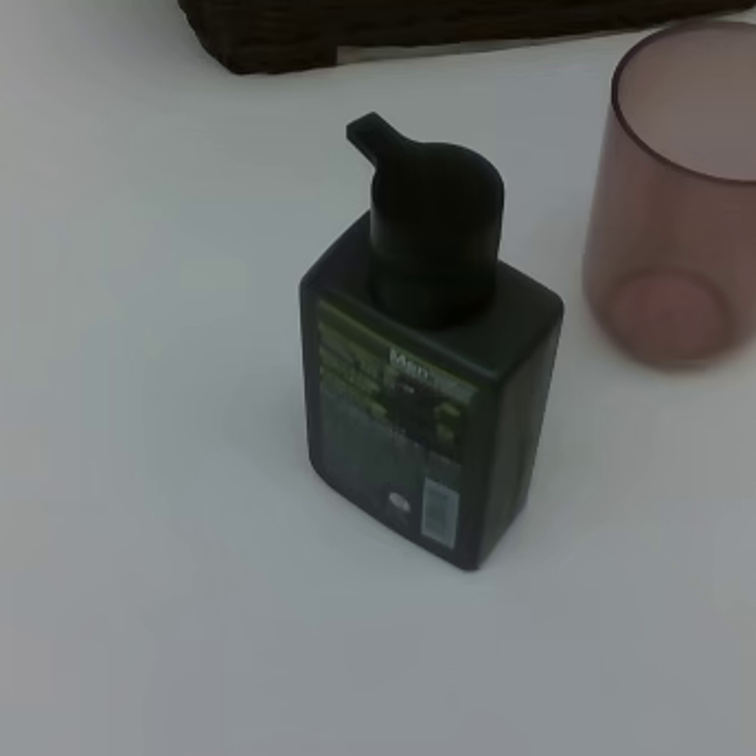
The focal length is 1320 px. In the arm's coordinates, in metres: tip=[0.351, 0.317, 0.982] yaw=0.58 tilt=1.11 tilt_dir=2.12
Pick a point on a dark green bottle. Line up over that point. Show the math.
Dark green bottle: pixel (430, 371)
Going straight down, the gripper lands: below the picture
Offset right in the picture ≈ 0.031 m
Offset up in the picture ≈ 0.148 m
Picture right, in the arm's axes = (cos(yaw), sin(yaw)) = (cos(0.58), sin(0.58)) = (0.836, 0.548)
Picture up, in the arm's axes = (-sin(yaw), cos(yaw)) = (-0.548, 0.836)
Move = offset right * picture right + offset up * picture up = 0.031 * (0.836, 0.548) + 0.148 * (-0.548, 0.836) = (-0.055, 0.141) m
New position = tip + move = (0.351, 0.317) + (-0.055, 0.141) = (0.296, 0.458) m
Distance to move = sqrt((-0.055)^2 + 0.141^2) = 0.151 m
Lined up to begin with (within 0.02 m)? 0.151 >= 0.02, so no
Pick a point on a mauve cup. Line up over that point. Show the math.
Mauve cup: pixel (715, 193)
Going straight down, the gripper lands: below the picture
Offset right in the picture ≈ 0.110 m
Offset up in the picture ≈ 0.205 m
Picture right, in the arm's axes = (cos(yaw), sin(yaw)) = (cos(0.58), sin(0.58)) = (0.836, 0.548)
Picture up, in the arm's axes = (-sin(yaw), cos(yaw)) = (-0.548, 0.836)
Move = offset right * picture right + offset up * picture up = 0.110 * (0.836, 0.548) + 0.205 * (-0.548, 0.836) = (-0.020, 0.232) m
New position = tip + move = (0.351, 0.317) + (-0.020, 0.232) = (0.331, 0.549) m
Distance to move = sqrt((-0.020)^2 + 0.232^2) = 0.233 m
Lined up to begin with (within 0.02 m)? 0.233 >= 0.02, so no
